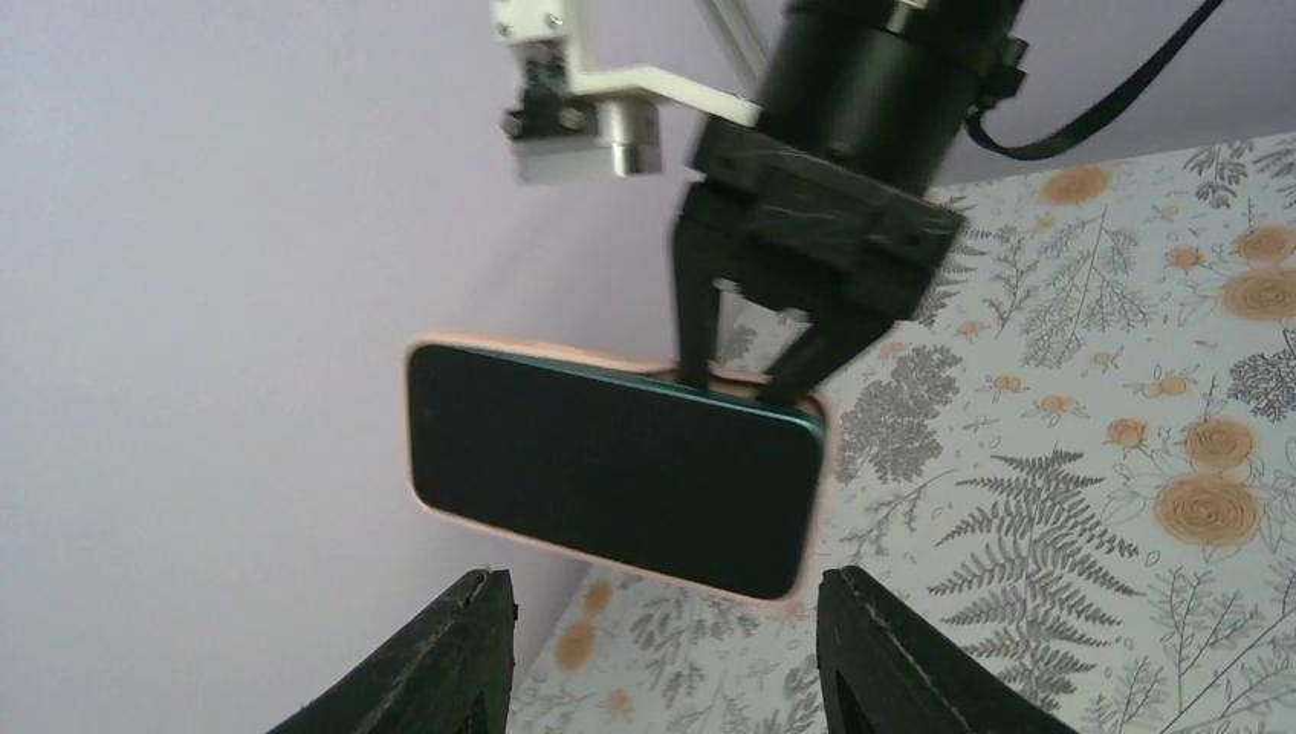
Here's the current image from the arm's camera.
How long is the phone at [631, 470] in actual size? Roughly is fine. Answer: Measured end to end, the phone at [631, 470] is approximately 15 cm.
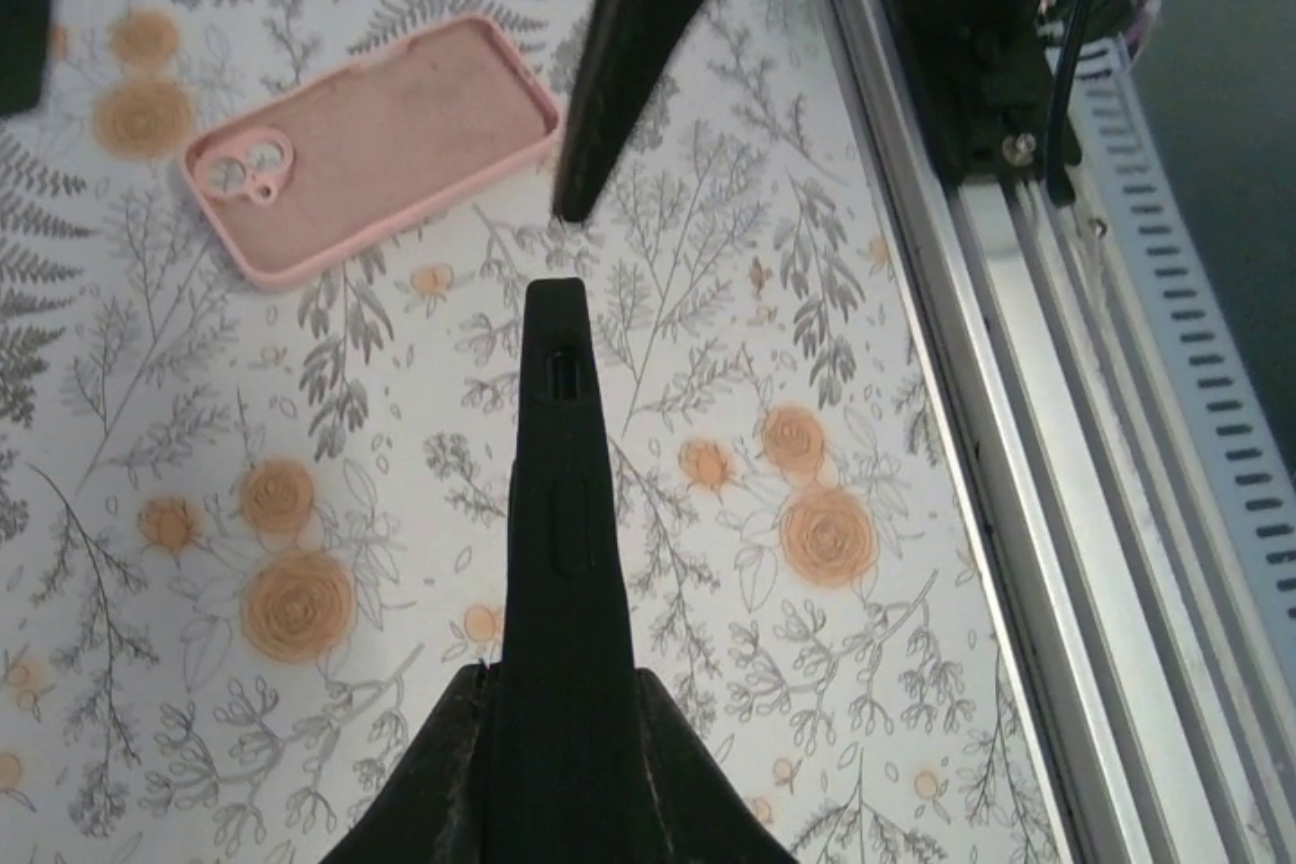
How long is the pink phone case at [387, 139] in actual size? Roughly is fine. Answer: Measured end to end, the pink phone case at [387, 139] is approximately 15 cm.
